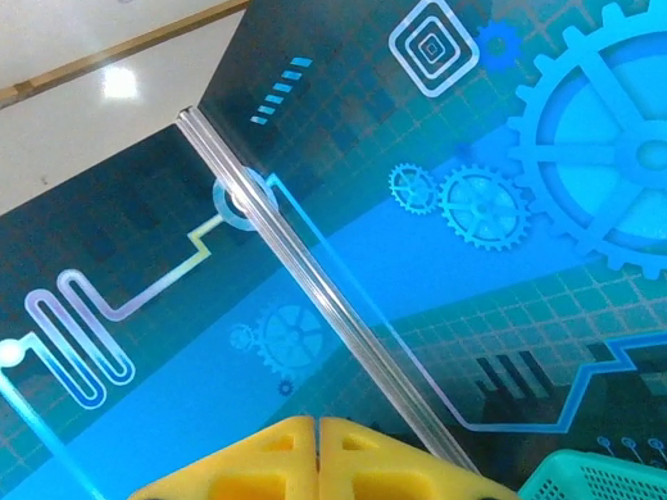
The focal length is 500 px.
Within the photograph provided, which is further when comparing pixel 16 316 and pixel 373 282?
pixel 373 282

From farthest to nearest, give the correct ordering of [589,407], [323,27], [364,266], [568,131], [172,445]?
1. [364,266]
2. [172,445]
3. [589,407]
4. [323,27]
5. [568,131]

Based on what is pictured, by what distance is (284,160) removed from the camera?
0.854m

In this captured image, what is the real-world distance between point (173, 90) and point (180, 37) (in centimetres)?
41.4

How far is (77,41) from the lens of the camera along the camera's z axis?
94.19 inches

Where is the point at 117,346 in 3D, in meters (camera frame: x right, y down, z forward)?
(-0.342, 0.153, 0.776)

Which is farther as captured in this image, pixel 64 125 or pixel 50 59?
pixel 64 125

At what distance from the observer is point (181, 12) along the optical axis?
282.3 cm

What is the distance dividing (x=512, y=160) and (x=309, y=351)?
1.705 ft

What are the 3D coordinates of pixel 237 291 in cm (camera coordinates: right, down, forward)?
(-17.3, 7.5, 90.0)

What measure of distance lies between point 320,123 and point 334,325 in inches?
15.72

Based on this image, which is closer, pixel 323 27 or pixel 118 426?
pixel 323 27

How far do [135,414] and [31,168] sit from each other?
8.908 feet

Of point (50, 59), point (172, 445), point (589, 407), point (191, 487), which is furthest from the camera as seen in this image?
point (50, 59)

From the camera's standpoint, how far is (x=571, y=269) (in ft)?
2.004

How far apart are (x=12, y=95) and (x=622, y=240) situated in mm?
2716

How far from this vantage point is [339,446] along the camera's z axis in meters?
0.079

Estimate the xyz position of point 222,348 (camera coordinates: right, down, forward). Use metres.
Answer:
(-0.192, 0.169, 0.857)

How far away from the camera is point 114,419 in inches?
29.38

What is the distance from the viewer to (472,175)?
2.062 feet

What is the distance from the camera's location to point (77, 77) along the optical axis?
2.573 metres

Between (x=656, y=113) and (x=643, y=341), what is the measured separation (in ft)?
0.916

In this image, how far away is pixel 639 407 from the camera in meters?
0.655
